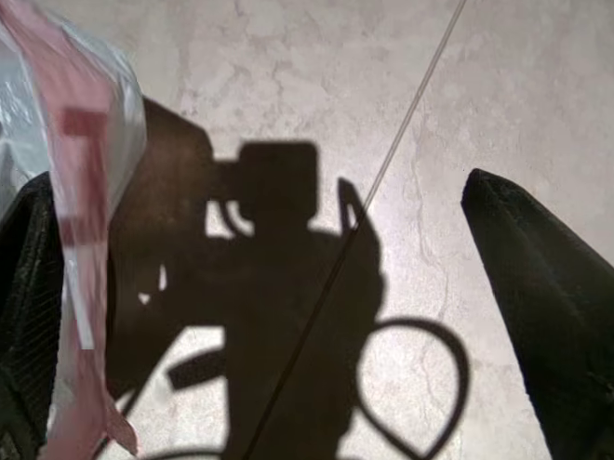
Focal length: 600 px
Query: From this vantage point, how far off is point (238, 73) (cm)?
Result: 36.7
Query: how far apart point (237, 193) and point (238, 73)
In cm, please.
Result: 7.5
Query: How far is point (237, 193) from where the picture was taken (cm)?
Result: 36.4
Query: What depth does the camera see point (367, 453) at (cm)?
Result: 36.2
